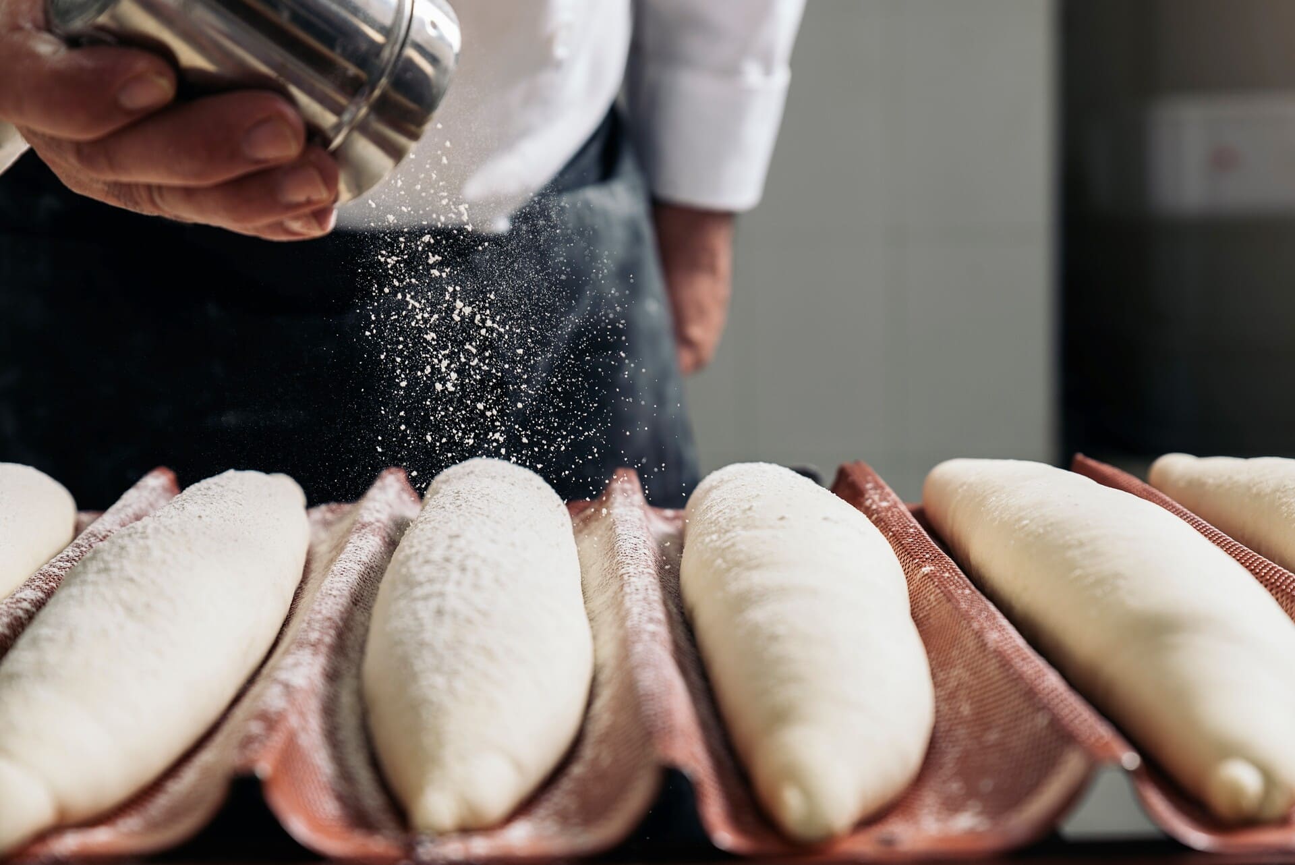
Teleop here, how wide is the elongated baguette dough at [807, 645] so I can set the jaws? About 72 millimetres
